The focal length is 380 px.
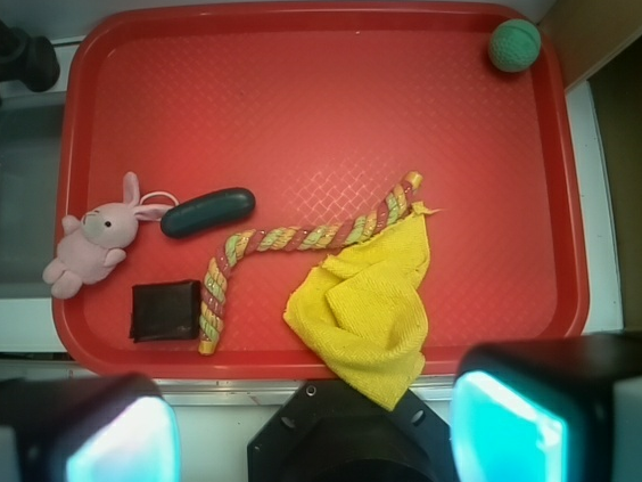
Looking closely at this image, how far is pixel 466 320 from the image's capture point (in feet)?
0.914

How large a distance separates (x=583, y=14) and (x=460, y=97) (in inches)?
4.18

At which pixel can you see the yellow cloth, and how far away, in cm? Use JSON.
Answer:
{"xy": [363, 312], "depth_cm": 25.9}

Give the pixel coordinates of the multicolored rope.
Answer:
(302, 237)

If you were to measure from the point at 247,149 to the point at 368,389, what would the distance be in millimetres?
197

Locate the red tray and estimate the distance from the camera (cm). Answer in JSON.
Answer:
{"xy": [312, 74], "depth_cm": 30.1}

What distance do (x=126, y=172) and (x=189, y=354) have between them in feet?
0.459

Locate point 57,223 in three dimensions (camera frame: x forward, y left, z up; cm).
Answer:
(27.5, 20.1, 1.3)

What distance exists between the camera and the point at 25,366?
0.279 meters

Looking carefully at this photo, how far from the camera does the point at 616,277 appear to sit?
0.291 metres

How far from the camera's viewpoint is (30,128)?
0.307 m

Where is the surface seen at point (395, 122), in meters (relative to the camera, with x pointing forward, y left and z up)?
(0.297, -0.059, 0.093)

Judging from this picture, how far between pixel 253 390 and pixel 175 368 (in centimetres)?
5.8

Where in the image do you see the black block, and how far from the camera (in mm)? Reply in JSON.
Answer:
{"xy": [165, 310], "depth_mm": 259}

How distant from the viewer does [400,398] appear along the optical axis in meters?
0.254

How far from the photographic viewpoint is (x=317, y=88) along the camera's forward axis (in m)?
0.300

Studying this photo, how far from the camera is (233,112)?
297 mm

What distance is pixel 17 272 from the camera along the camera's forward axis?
0.954 ft
